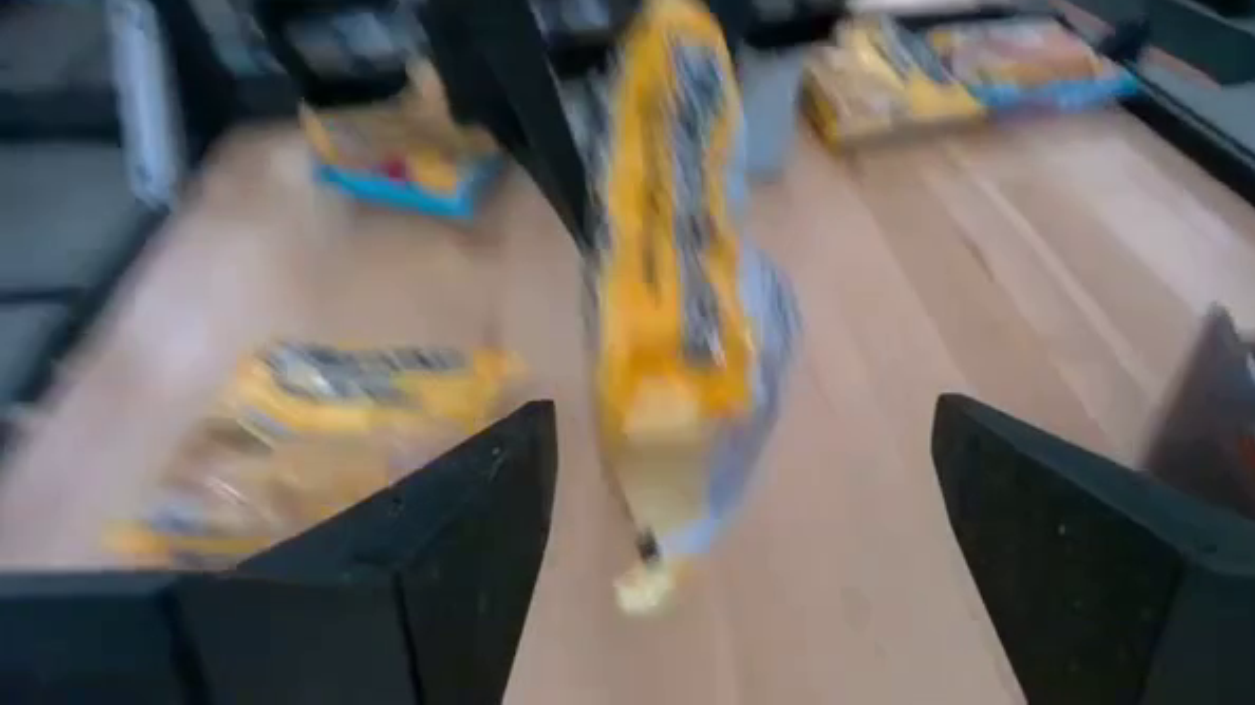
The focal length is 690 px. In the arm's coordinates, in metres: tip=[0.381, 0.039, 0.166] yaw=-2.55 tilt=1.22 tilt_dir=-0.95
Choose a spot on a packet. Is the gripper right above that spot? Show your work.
Packet: pixel (666, 307)
Spot straight below the gripper: below the image
Error right in the image ≈ -0.013 m
Error up in the image ≈ 0.035 m
Image right, in the arm's axes = (cos(yaw), sin(yaw)) = (cos(-2.55), sin(-2.55)) = (-0.830, -0.558)
Image up, in the arm's axes = (-sin(yaw), cos(yaw)) = (0.558, -0.830)
Move = error right × image right + error up × image up = -0.013 × (-0.830, -0.558) + 0.035 × (0.558, -0.830) = (0.030, -0.022) m
Target = tip + move = (0.381, 0.039) + (0.030, -0.022) = (0.411, 0.017) m
Length of the move = √(0.030² + (-0.022)²) = 0.037 m
Lined up (within 0.02 m)? 0.037 ≥ 0.02, so no
